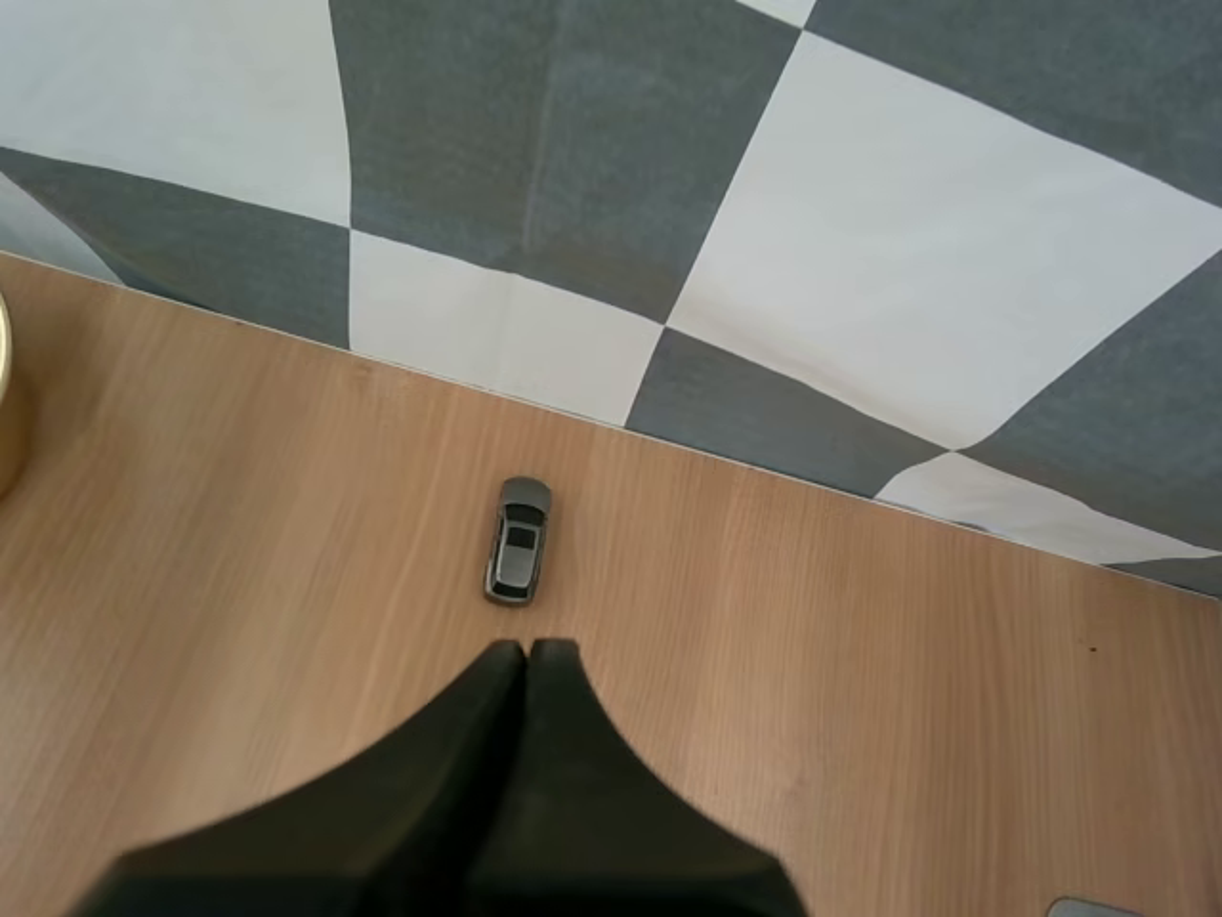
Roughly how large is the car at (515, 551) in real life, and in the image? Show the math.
True span ~ 6.6 cm
Edge pixels: (506, 604), (530, 478)
Span in pixels = sqrt((530 - 506)**2 + (604 - 478)**2) = 128 px
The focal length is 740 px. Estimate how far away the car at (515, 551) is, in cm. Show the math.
Depth = focal length * true span / span in pixels = 740 * 6.6 / 128 = 38.2 cm
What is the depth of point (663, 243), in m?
0.315
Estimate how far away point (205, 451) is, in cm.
37.0
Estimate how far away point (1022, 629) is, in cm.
43.3
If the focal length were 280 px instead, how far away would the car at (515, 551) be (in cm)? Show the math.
Depth = focal length * true span / span in pixels = 280 * 6.6 / 128 = 14.4 cm
